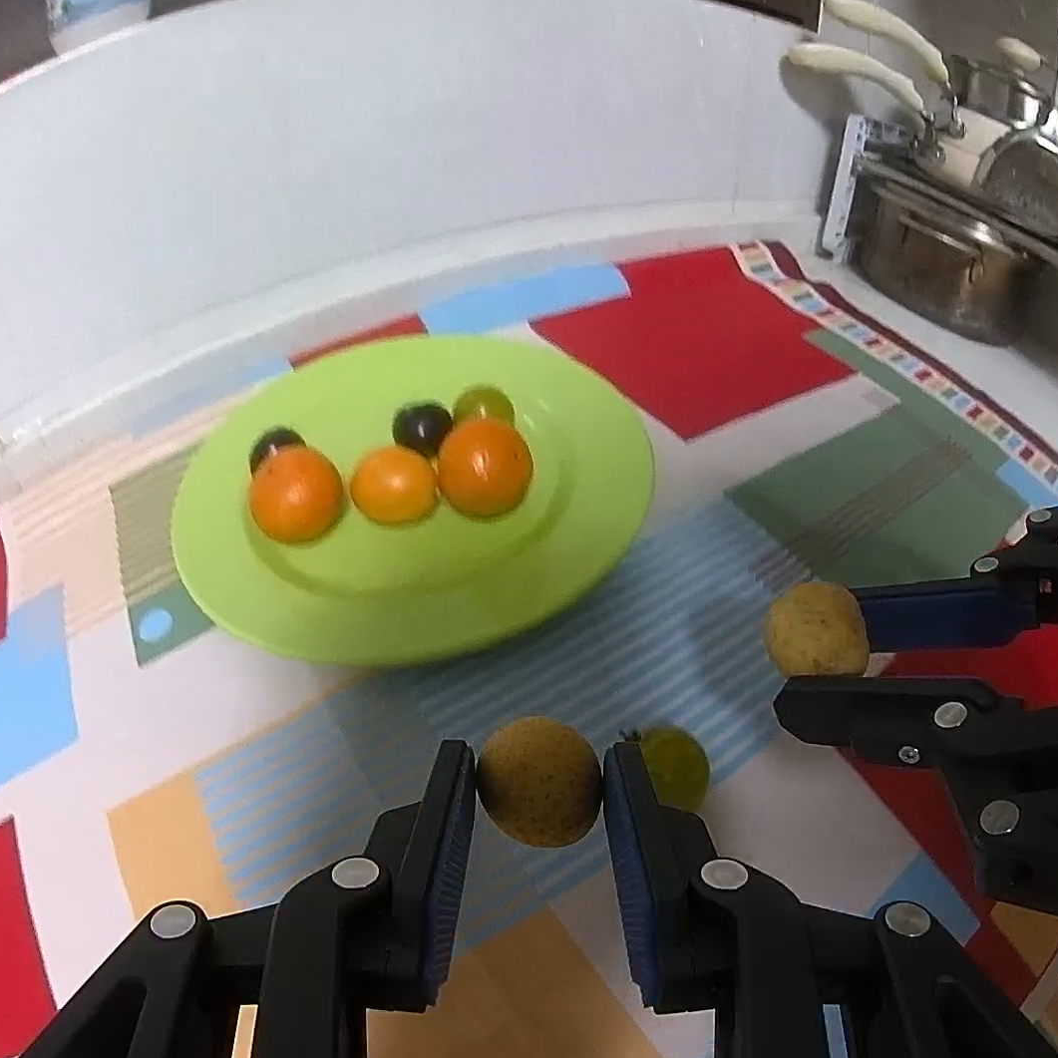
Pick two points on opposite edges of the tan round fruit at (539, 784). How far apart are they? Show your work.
Physical span ≈ 2.7 cm
Edges: (539, 717), (539, 846)
Span in the image = 846 − 717 = 129 px
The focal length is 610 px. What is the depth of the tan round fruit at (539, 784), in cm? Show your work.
Depth = focal length × physical span / span in the image = 610 × 2.7 / 129 = 12.8 cm
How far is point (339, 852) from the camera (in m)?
0.175
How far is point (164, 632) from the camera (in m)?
0.225
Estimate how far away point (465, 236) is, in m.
0.350
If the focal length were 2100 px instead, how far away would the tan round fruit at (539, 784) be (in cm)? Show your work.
Depth = focal length × physical span / span in the image = 2100 × 2.7 / 129 = 44.0 cm
